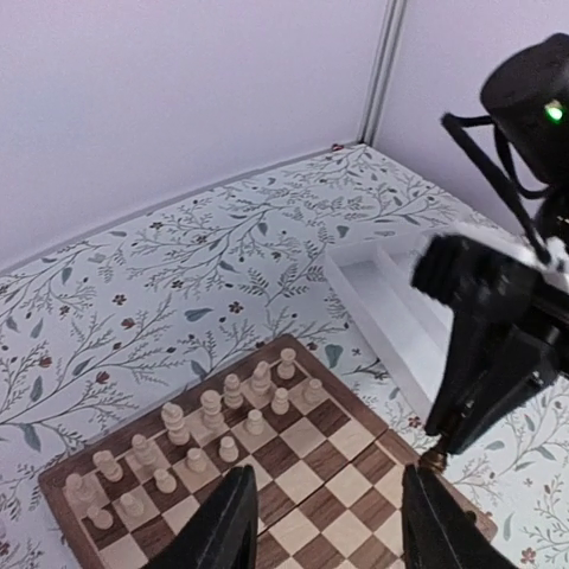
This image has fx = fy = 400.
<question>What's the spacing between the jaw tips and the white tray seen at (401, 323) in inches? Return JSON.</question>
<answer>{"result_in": 15.7}</answer>
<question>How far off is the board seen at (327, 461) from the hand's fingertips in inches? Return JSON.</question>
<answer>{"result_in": 9.8}</answer>
